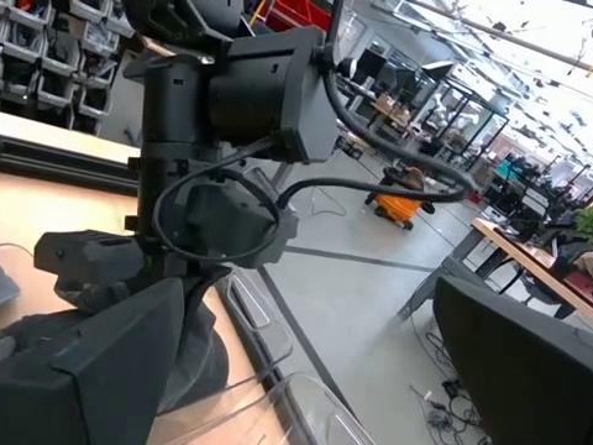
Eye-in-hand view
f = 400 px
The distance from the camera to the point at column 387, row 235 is 390 centimeters.
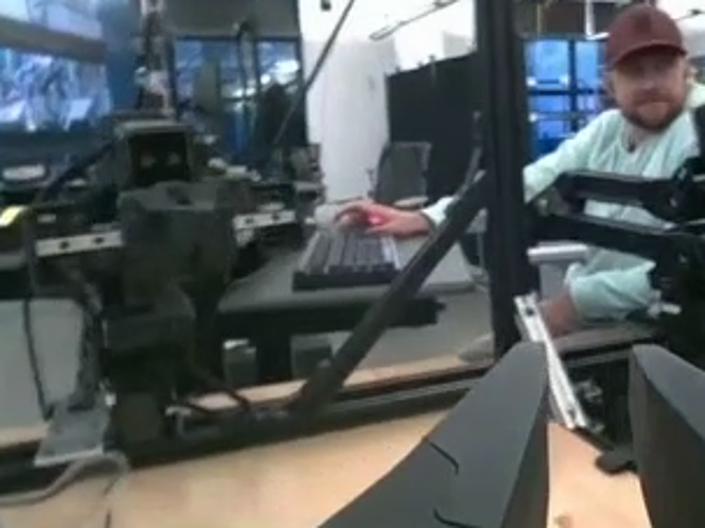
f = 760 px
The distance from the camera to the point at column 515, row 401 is 8 centimeters.
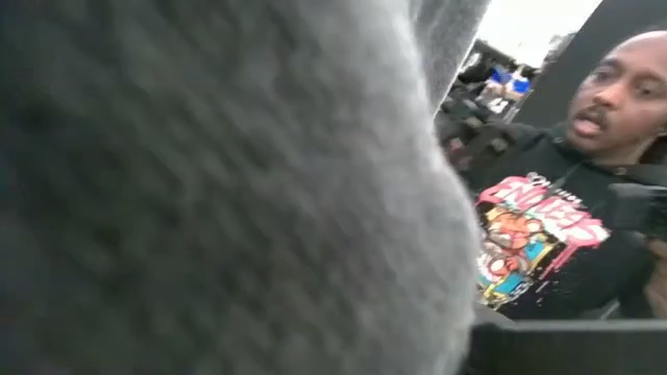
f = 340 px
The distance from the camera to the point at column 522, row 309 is 54 centimeters.
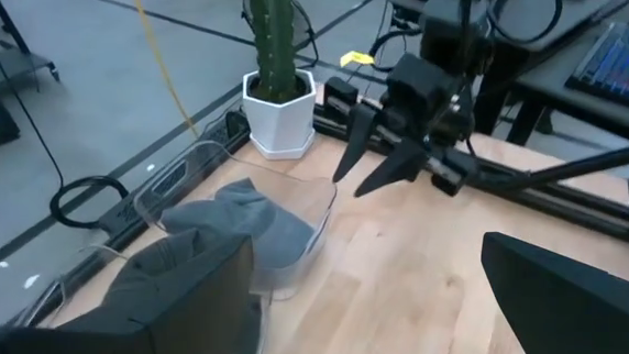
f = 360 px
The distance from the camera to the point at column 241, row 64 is 278 centimeters.
